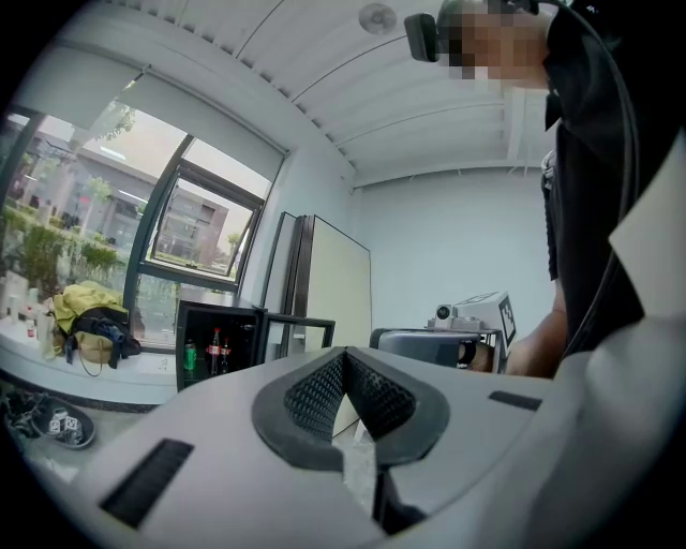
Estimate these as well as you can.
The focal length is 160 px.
Estimate the real-world distance between the point at [332, 285] and the point at [329, 245]. I need it in feet.
1.1
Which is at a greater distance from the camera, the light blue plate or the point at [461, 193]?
Can't see any light blue plate
Camera-to-small black fridge range, in feet?
2.1
